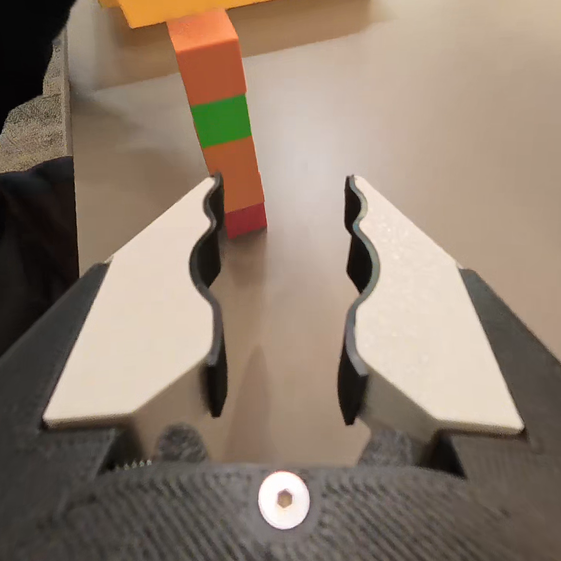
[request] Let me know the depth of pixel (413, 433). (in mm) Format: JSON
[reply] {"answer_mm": 70}
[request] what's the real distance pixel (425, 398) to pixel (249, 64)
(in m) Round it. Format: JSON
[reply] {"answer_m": 0.35}
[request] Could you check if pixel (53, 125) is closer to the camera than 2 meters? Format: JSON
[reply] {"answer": true}
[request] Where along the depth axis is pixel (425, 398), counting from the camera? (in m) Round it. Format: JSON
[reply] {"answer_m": 0.07}
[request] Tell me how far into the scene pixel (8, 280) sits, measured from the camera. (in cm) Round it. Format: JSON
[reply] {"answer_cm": 27}
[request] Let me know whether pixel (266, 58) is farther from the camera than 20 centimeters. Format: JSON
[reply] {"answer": true}
